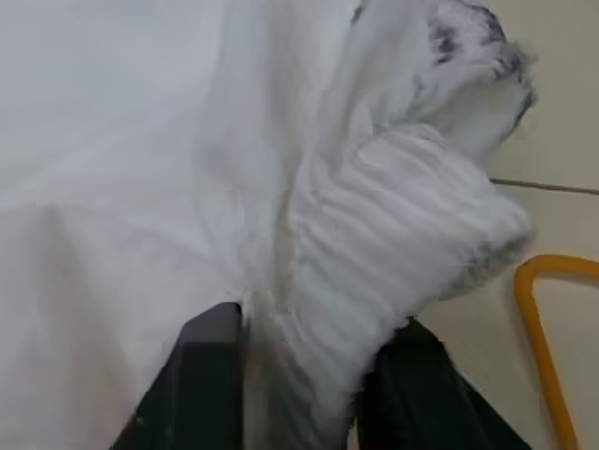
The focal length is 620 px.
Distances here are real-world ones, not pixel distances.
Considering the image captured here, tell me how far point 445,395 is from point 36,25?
143mm

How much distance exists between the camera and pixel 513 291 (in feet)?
0.54

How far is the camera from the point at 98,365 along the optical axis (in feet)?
0.31

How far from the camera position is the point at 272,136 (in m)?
0.11

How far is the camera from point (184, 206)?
0.379 feet

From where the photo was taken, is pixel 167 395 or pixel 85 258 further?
pixel 85 258

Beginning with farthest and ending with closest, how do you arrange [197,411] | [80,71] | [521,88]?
[80,71], [521,88], [197,411]

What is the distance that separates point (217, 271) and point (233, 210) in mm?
11

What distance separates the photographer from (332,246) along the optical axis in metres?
0.07

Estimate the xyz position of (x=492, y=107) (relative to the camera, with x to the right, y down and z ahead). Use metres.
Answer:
(0.026, -0.016, 0.088)

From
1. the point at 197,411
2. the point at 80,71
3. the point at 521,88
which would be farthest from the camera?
the point at 80,71

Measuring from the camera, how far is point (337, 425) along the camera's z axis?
0.07 meters

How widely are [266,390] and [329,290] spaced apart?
1.6cm

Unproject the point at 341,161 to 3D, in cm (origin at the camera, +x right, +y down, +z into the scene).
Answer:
(0.5, -0.8, 8.1)

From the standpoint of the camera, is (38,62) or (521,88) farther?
(38,62)

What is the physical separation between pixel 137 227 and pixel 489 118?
0.210ft

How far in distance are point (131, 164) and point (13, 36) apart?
0.197ft

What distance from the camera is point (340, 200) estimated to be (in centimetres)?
7.6

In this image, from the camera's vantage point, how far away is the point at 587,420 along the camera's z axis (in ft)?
0.48

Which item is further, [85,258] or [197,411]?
[85,258]

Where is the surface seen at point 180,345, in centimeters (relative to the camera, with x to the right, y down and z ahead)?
(-1.4, 1.4, 7.1)

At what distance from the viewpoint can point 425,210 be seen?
71 millimetres

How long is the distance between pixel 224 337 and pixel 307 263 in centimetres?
1.3
